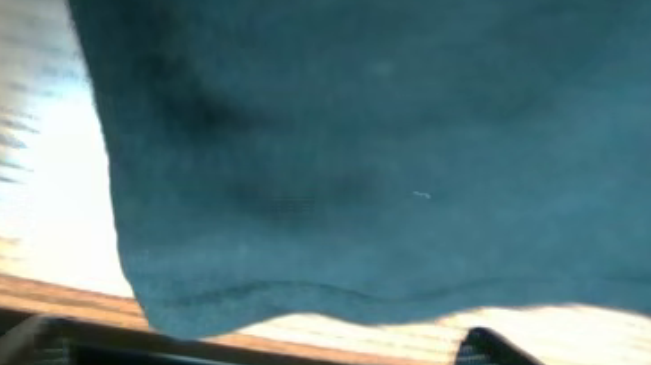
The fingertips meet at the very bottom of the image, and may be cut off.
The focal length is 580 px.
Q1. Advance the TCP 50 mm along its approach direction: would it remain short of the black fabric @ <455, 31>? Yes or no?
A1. no

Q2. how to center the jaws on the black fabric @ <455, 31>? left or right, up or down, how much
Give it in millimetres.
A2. right: 32 mm; up: 47 mm

